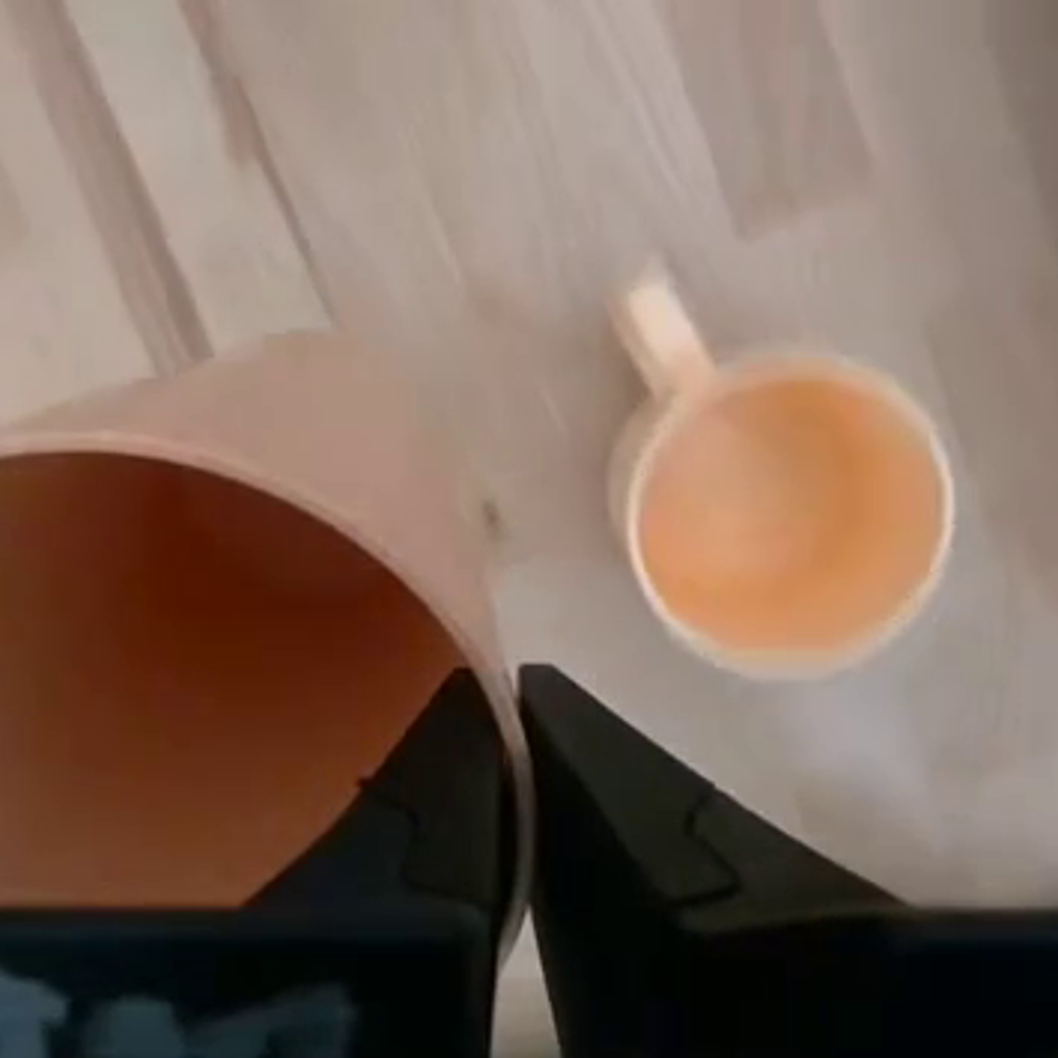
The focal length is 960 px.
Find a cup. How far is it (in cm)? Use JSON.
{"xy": [779, 466], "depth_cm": 33.1}
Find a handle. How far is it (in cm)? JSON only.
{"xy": [660, 338], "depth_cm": 26.4}
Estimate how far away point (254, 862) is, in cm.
13.7
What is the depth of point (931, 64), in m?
0.314
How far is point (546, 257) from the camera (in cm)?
33.9
